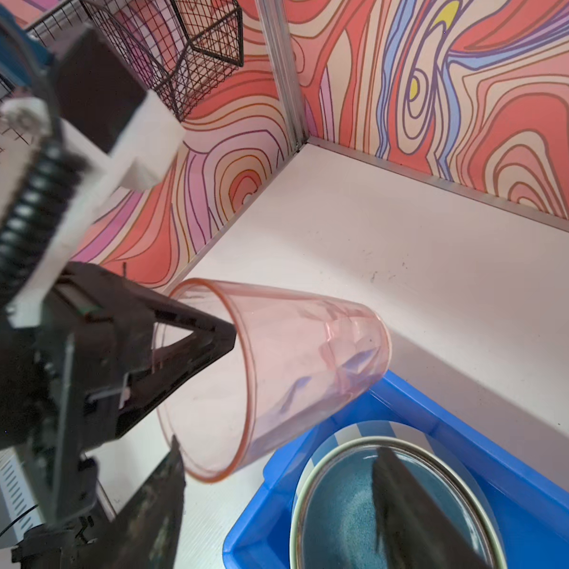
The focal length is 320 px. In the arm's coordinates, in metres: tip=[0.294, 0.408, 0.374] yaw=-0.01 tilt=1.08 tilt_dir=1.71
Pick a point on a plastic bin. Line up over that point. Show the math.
Plastic bin: pixel (554, 532)
Spot straight below the gripper: (348, 496)
Gap right in the image: about 0.192 m
Gap up in the image: about -0.030 m
Image right, in the arm's axes = (cos(yaw), sin(yaw)) = (cos(-0.01), sin(-0.01)) = (1.000, -0.010)
Image up, in the arm's axes = (-sin(yaw), cos(yaw)) = (0.010, 1.000)
Move = gap right * image right + gap up * image up = 0.192 * (1.000, -0.010) + (-0.030) * (0.010, 1.000) = (0.192, -0.032) m
Target = tip + move = (0.294, 0.408) + (0.192, -0.032) = (0.486, 0.376) m
Distance to move = sqrt(0.192^2 + (-0.032)^2) = 0.195 m
Already lined up (within 0.02 m)? 0.195 >= 0.02, so no
